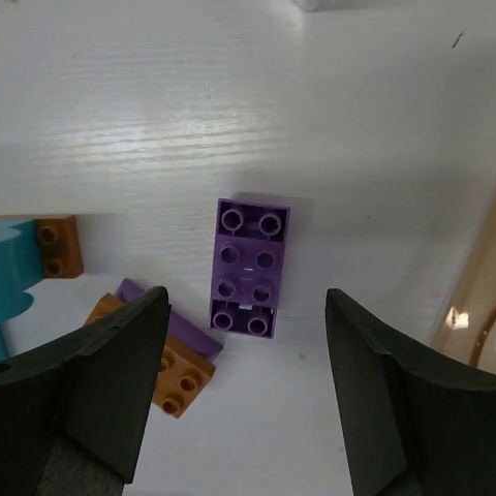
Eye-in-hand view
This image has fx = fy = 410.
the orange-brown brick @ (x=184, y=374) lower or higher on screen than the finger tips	Lower
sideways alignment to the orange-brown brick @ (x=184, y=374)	Left 3.0 centimetres
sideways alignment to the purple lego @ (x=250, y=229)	Right 0.1 centimetres
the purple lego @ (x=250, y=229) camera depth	17.8 centimetres
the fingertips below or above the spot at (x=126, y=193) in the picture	Below
